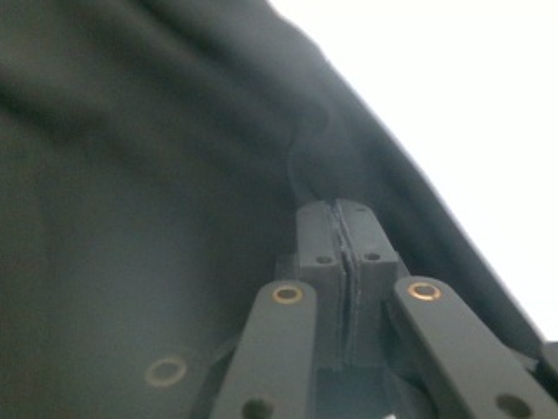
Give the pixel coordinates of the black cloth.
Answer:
[103, 175]

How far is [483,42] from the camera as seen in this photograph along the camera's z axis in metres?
0.17

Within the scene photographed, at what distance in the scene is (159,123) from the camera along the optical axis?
6.12 inches

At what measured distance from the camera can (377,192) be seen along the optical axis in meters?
0.13

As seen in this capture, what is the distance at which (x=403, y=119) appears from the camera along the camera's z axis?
0.501ft

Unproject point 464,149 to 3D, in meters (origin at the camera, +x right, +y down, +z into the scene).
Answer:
(0.073, -0.024, 0.145)

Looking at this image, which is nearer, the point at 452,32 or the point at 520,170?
the point at 520,170

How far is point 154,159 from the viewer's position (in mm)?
154

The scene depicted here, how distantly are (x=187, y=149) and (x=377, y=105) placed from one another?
8.0 cm

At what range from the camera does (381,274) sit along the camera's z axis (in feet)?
0.25

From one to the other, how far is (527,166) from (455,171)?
0.03 metres

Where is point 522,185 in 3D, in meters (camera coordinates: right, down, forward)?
(0.091, -0.009, 0.137)

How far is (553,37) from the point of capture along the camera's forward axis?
0.17 meters

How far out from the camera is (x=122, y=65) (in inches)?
6.30

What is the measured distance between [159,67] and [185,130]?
1.13 inches

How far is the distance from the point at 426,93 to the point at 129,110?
0.12 meters

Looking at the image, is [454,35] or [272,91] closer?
[272,91]
